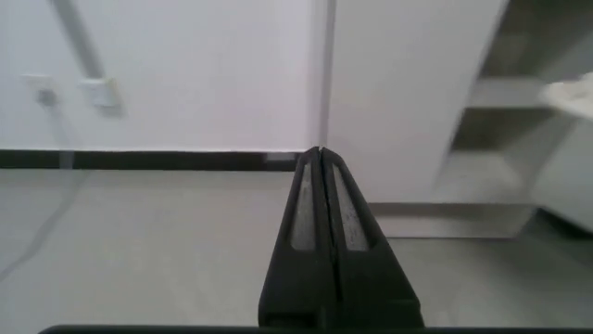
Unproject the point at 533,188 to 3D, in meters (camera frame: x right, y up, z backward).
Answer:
(0.562, -0.043, -0.693)

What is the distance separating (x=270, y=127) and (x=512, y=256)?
0.769 m

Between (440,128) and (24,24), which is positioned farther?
(24,24)

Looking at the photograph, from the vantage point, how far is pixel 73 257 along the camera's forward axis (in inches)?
30.83

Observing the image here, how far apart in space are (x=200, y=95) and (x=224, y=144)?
172 millimetres

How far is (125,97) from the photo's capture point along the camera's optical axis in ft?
2.861

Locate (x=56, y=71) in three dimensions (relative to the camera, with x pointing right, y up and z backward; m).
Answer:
(-0.658, 0.273, -0.829)

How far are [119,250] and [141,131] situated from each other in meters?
0.367

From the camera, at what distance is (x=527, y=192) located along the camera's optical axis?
712mm

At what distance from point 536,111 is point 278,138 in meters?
0.671

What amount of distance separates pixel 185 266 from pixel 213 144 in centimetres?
38.6

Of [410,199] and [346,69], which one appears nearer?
[346,69]

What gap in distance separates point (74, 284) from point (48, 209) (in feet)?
1.015

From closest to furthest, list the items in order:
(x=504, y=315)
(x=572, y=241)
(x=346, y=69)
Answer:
(x=346, y=69) < (x=504, y=315) < (x=572, y=241)

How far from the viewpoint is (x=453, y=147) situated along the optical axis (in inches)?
33.91

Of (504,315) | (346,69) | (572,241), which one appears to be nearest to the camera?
(346,69)

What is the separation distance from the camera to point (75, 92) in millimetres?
863

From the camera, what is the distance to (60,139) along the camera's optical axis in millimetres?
957

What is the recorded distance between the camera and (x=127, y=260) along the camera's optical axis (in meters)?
0.776

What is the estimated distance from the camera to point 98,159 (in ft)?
3.236

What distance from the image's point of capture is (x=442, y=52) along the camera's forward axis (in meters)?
0.504

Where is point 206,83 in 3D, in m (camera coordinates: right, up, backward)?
(-0.246, 0.243, -0.847)
